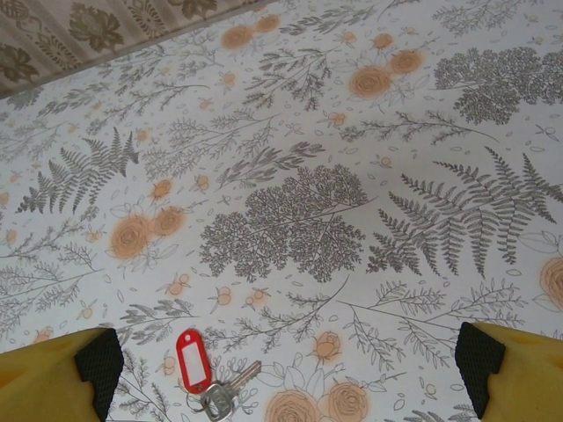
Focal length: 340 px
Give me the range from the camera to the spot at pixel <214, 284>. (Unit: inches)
11.6
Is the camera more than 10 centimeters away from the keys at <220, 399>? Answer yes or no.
Yes
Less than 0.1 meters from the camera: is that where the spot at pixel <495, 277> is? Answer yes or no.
No
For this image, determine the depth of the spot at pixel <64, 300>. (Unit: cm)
32.5
